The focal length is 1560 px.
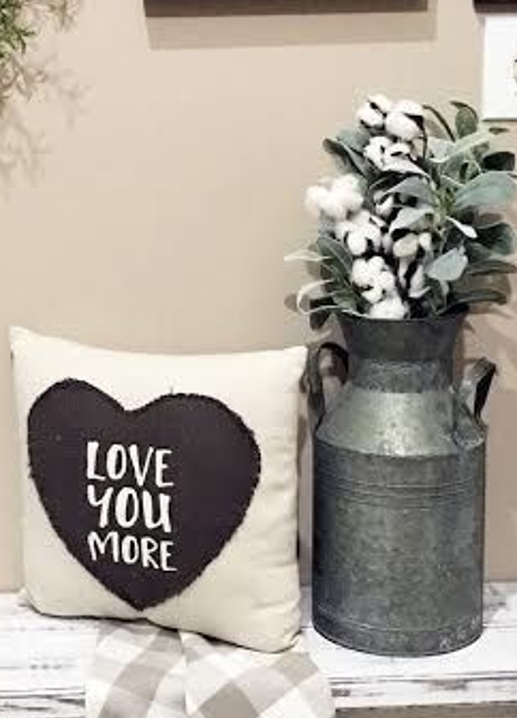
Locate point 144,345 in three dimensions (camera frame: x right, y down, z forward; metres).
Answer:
(-0.14, -0.02, 1.86)

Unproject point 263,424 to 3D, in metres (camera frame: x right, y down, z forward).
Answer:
(0.01, 0.07, 1.72)

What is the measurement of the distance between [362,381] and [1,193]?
471 millimetres

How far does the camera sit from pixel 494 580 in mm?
1984

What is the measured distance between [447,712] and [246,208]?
61 centimetres

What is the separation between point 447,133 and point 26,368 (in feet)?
1.82

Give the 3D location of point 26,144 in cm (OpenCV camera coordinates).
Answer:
(-27, -25, 179)

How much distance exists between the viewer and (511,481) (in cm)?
196

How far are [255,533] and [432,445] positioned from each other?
22 centimetres

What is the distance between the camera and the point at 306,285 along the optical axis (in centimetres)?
182

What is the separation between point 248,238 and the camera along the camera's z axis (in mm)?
1844

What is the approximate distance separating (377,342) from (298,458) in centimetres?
23

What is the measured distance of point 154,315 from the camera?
185cm

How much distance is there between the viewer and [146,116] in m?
1.80

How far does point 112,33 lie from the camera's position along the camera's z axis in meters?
1.77

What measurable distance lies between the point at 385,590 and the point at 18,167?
0.64 meters

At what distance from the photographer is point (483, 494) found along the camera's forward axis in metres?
1.81

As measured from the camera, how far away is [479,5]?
1.80 meters
